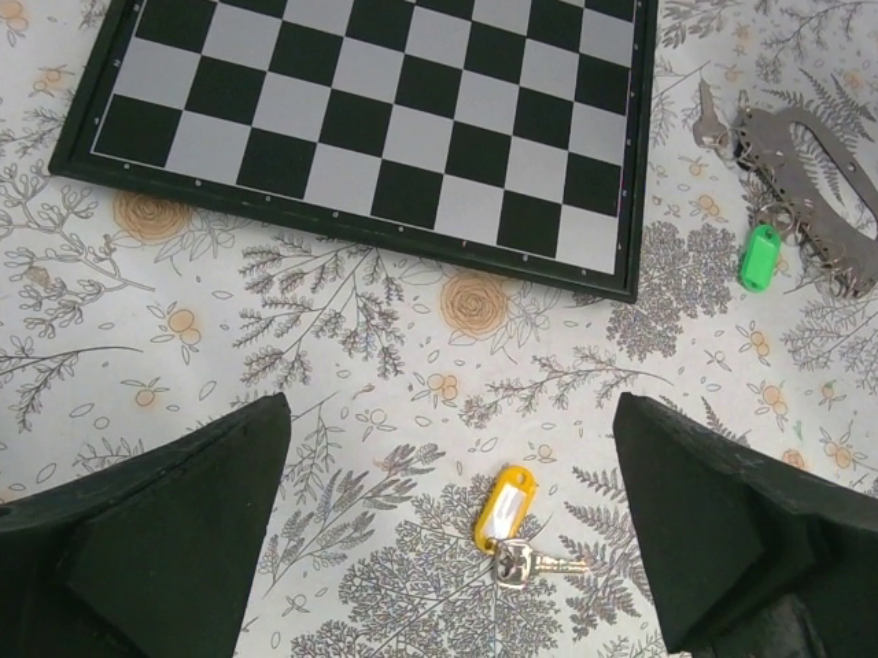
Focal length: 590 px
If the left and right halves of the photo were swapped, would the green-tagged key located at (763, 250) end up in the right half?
no
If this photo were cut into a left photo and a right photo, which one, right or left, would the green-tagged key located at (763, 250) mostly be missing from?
left
